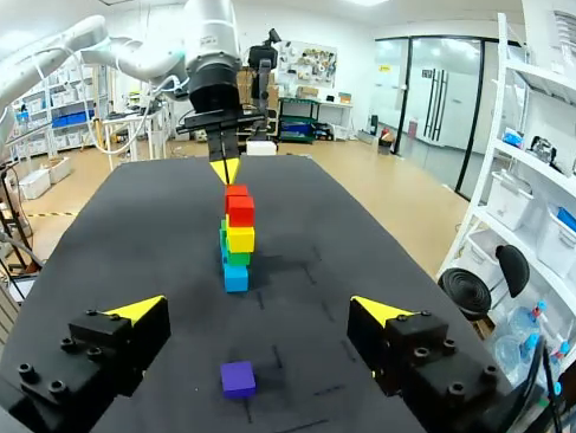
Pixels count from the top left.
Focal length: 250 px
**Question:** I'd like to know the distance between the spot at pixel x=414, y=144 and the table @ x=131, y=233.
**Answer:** About 4.40 m.

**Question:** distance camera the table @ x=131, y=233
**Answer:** About 0.41 m.

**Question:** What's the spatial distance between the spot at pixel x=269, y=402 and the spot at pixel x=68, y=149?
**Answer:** About 5.16 m.

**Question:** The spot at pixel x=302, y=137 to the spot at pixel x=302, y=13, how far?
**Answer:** About 2.39 m.

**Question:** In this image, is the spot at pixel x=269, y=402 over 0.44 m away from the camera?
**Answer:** No.

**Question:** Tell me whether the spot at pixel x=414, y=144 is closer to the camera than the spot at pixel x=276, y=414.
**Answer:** No.

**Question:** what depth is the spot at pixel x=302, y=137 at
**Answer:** About 4.01 m.

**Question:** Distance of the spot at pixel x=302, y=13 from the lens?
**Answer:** About 3.36 m.

